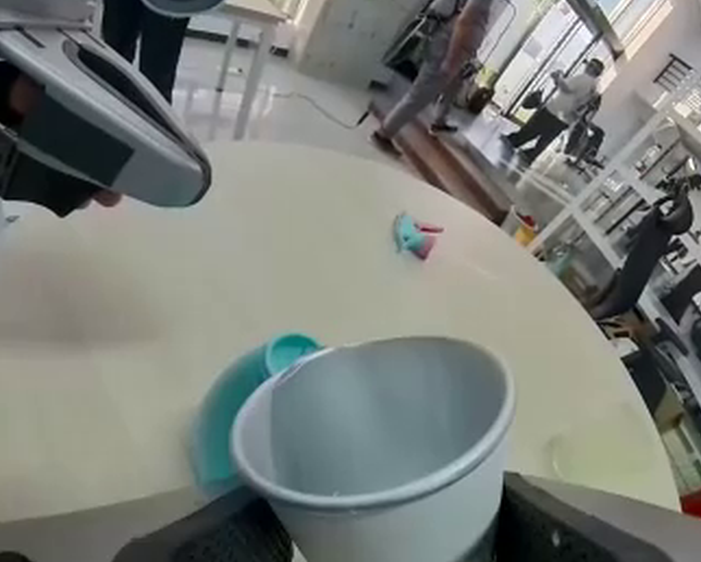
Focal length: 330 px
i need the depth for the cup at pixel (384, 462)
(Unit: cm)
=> roughly 9.6 cm
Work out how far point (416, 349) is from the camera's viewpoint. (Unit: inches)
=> roughly 3.9 in
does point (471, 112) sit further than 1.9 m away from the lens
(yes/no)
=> yes
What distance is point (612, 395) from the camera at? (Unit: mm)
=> roughly 441 mm
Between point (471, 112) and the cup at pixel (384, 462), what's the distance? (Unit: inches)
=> roughly 207.0 in
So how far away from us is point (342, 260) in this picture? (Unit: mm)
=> roughly 383 mm
